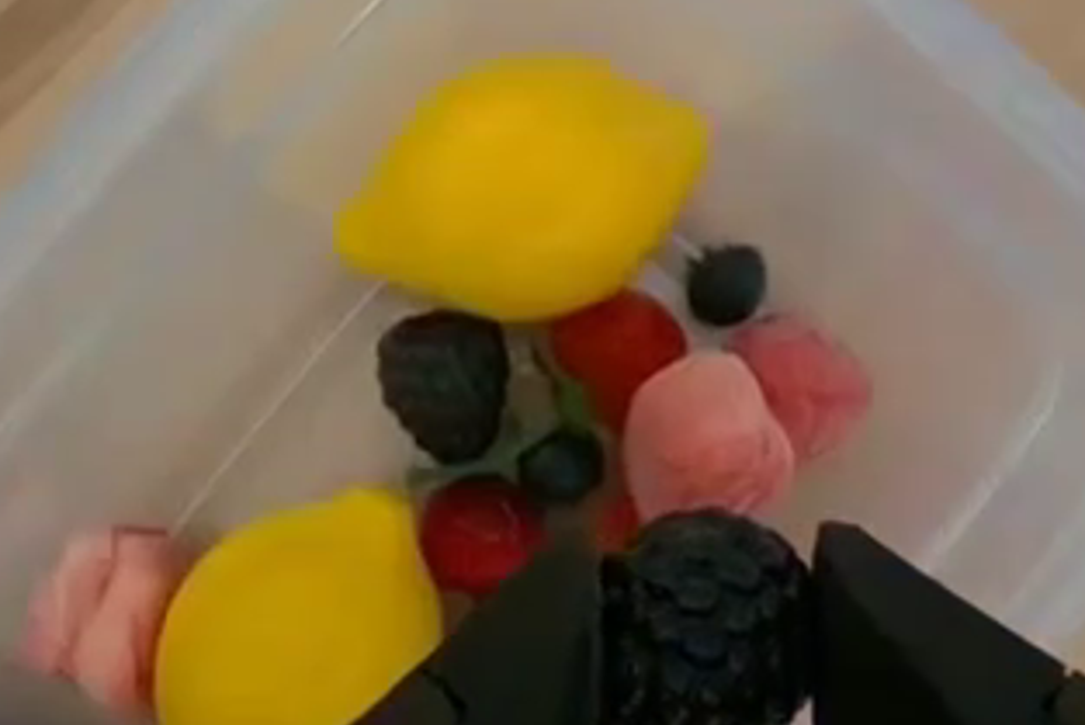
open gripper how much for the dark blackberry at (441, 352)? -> I'd say 0.8 inches.
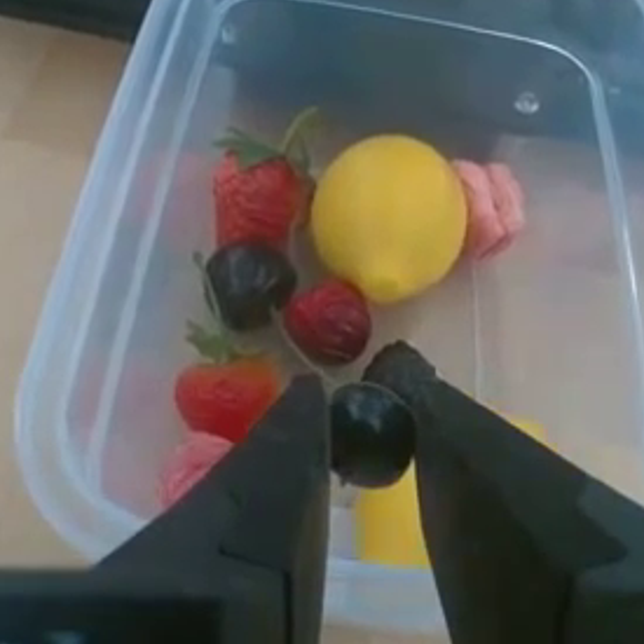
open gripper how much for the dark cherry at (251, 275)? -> I'd say 0.9 inches.
